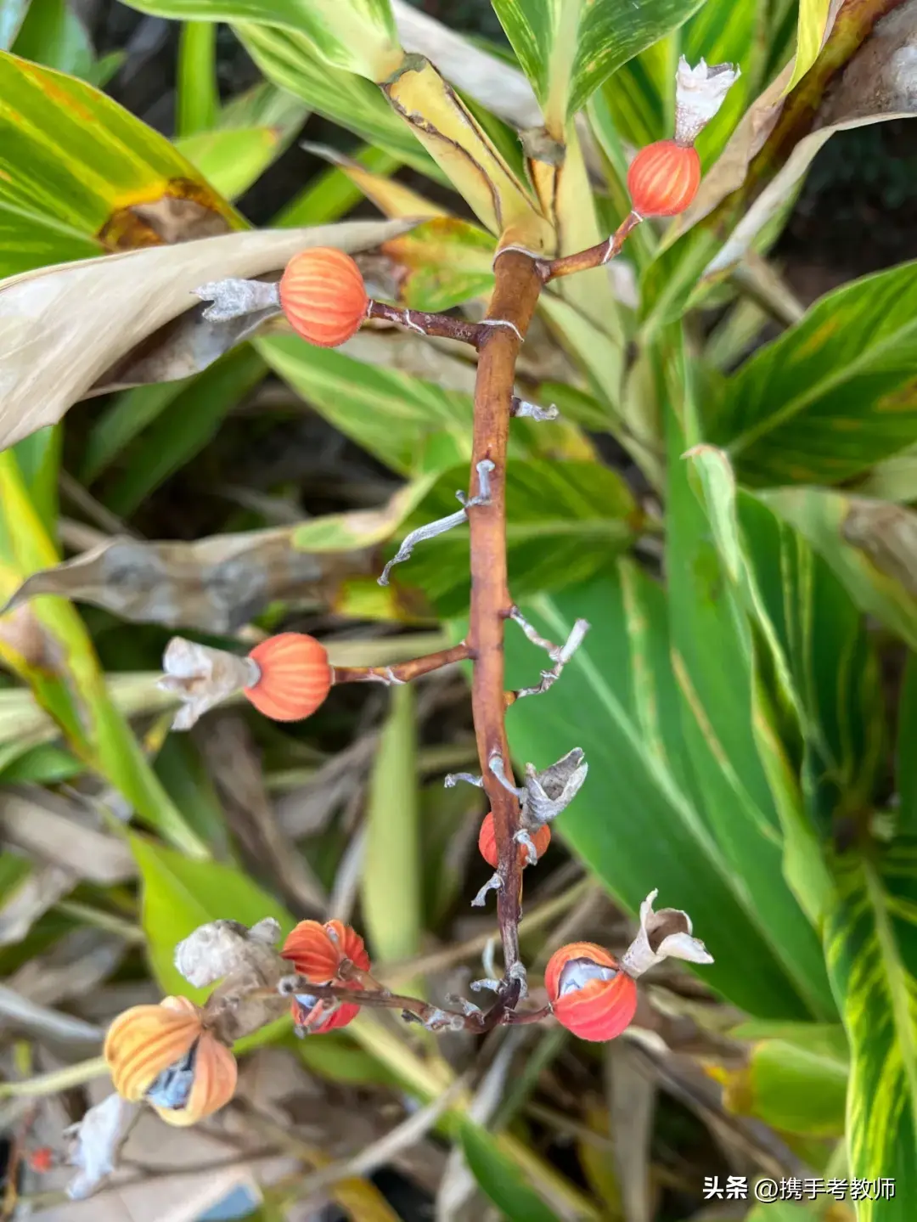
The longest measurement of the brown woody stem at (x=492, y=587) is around one hundred sixteen millimetres.
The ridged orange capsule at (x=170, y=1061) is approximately twenty-one millimetres in width.
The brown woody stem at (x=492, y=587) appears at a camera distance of one hundred eighty-six millimetres.
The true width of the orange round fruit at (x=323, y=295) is sixteen millimetres.
